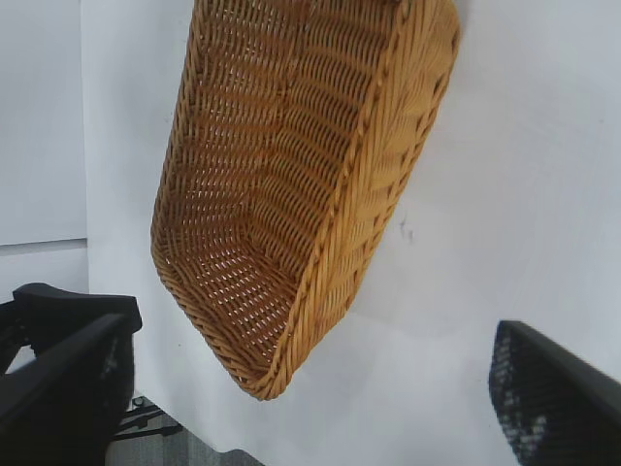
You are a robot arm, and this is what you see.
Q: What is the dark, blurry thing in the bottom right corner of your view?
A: one of your gripper's fingers
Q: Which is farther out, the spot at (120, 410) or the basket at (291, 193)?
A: The basket at (291, 193).
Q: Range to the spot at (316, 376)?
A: 0.391 m.
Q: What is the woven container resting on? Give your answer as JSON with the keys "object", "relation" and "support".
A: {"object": "wicker basket", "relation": "on", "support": "pale flat surface"}
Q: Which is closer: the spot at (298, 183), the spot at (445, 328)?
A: The spot at (445, 328).
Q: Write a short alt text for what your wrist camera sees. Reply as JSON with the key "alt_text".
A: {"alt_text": "An empty brown wicker basket on a pale surface, with black gripper fingers at the edges of the view"}
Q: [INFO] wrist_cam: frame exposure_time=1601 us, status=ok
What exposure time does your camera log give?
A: 1601 us
